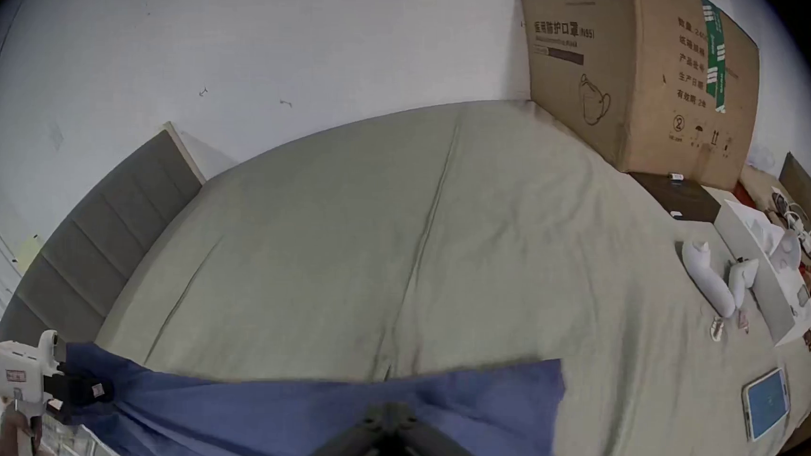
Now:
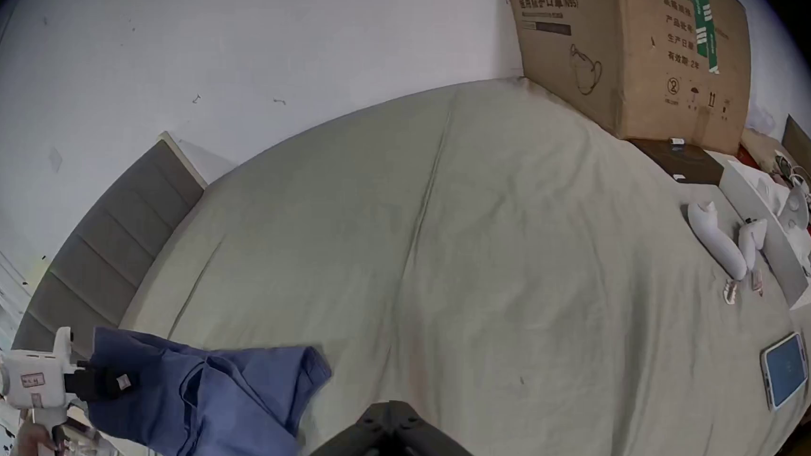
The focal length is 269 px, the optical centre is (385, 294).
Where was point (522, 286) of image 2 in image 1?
[519, 316]
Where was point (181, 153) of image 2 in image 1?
[182, 145]
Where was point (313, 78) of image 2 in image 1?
[321, 84]
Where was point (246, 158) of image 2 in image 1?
[247, 157]
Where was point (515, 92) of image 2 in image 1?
[522, 116]
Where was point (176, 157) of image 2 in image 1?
[177, 149]
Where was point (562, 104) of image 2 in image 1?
[567, 131]
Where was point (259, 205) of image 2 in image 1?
[259, 208]
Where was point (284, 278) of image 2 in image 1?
[281, 288]
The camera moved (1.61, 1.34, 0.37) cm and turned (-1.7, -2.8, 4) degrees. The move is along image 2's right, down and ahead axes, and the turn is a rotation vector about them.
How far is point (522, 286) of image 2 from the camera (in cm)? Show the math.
Same point in image 1: (519, 316)
Lens distortion: too large to triangulate
Depth ≈ 25.4 cm
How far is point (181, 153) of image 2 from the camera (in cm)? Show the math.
Same point in image 1: (182, 145)
Lens distortion: too large to triangulate
Depth ≈ 95.1 cm
